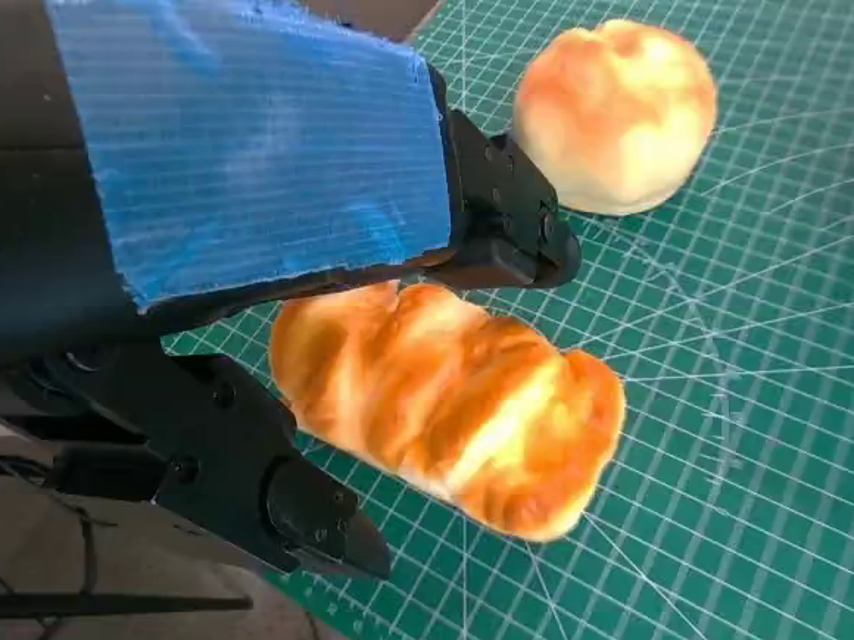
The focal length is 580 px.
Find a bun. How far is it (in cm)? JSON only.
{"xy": [616, 111], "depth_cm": 19.7}
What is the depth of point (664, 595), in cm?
16.7
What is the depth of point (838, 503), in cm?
17.1
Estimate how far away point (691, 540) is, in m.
0.172
